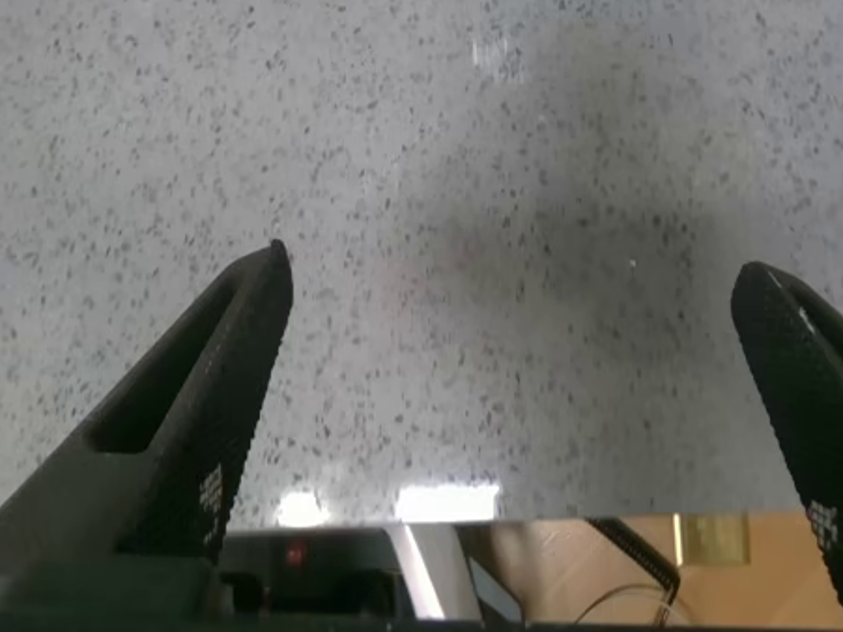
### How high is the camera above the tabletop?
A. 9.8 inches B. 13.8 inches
A

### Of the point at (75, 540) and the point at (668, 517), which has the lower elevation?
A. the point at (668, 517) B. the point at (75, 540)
A

